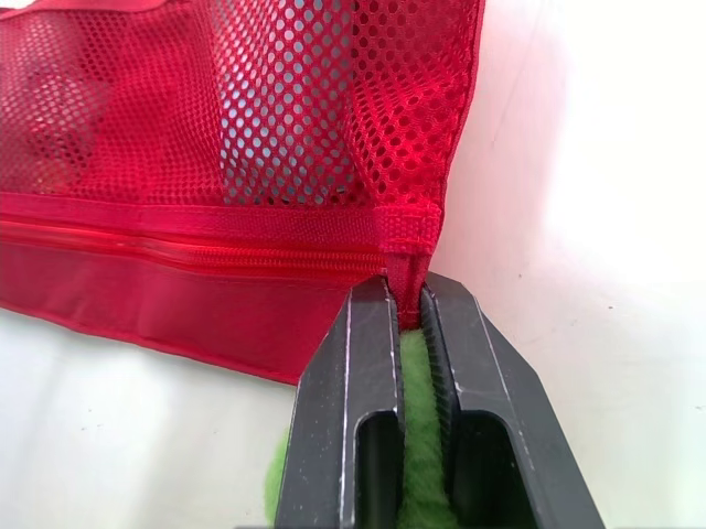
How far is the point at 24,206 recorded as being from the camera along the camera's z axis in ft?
0.537

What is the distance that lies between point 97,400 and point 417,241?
141 mm

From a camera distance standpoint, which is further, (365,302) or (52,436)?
(52,436)

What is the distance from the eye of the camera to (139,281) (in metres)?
0.144

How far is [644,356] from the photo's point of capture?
91 mm

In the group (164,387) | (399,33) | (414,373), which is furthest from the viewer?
(164,387)

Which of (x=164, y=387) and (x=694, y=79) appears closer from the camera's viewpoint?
(x=694, y=79)

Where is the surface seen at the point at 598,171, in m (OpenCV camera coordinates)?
(0.061, -0.022, 0.105)

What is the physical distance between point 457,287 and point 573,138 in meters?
0.059

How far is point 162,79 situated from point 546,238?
0.469 feet

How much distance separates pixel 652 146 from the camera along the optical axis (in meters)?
0.102

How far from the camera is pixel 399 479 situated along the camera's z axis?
60mm

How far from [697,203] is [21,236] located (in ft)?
0.717

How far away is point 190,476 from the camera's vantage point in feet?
0.425

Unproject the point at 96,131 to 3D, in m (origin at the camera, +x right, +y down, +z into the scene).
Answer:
(-0.098, -0.050, 0.162)

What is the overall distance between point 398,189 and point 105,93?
140 millimetres

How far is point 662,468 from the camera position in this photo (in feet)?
0.277

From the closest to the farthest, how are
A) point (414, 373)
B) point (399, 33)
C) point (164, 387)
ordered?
point (414, 373) < point (399, 33) < point (164, 387)

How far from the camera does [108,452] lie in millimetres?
146

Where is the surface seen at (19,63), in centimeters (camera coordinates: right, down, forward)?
(-14.1, -8.3, 17.8)

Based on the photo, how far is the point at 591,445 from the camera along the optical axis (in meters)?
0.090

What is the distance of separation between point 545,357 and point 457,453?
4.8 centimetres

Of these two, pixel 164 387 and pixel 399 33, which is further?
pixel 164 387
